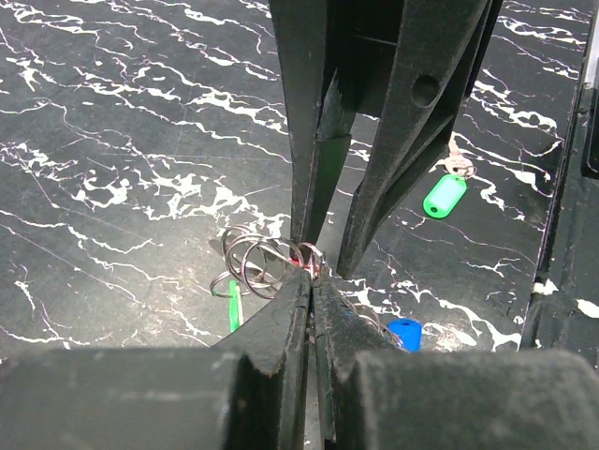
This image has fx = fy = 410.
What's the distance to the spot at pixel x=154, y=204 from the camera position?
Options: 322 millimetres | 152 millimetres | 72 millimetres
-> 322 millimetres
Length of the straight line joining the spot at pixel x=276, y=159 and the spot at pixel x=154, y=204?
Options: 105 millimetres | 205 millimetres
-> 105 millimetres
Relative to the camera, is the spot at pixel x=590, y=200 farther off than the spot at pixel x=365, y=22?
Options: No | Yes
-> Yes
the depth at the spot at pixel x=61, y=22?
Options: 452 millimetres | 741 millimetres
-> 452 millimetres
